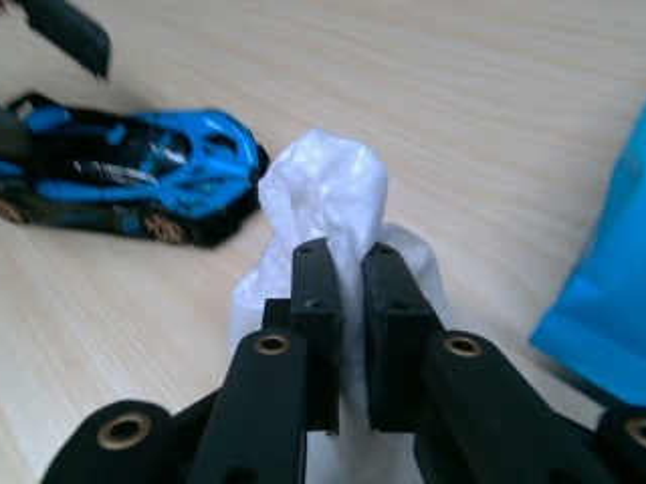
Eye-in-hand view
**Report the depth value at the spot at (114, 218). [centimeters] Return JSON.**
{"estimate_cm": 18.5}

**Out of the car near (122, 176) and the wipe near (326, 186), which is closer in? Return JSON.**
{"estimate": "wipe"}

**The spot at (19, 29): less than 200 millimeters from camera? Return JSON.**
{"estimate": false}

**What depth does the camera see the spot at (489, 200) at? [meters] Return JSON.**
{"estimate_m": 0.184}

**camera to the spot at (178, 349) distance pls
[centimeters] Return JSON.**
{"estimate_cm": 15.7}

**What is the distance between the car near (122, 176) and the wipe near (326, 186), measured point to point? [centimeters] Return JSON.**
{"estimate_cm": 11.8}

